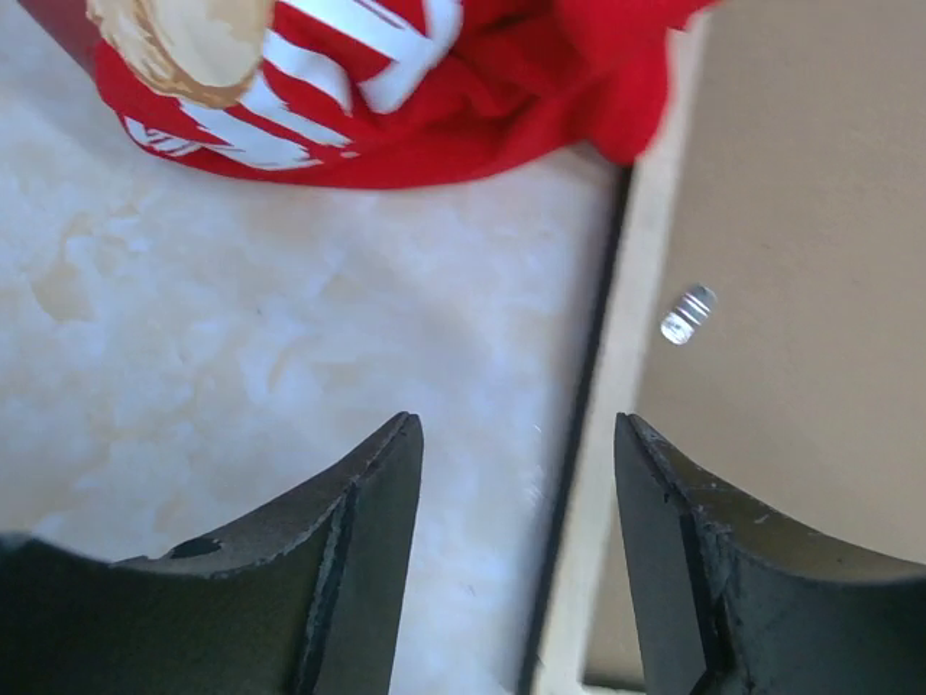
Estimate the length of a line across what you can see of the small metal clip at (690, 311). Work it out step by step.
True size ≈ 2.3 cm
Edge pixels: (668, 340), (708, 290)
Size in the image = √((708 - 668)² + (340 - 290)²) = 64 px
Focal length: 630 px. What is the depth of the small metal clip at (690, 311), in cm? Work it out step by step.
Depth = focal length · true size / size in the image = 630 · 2.3 / 64 = 22.6 cm
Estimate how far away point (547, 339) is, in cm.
22.3
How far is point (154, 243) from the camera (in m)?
0.199
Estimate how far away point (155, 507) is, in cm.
19.7
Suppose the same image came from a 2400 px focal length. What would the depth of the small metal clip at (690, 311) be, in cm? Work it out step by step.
Depth = focal length · true size / size in the image = 2400 · 2.3 / 64 = 86.2 cm
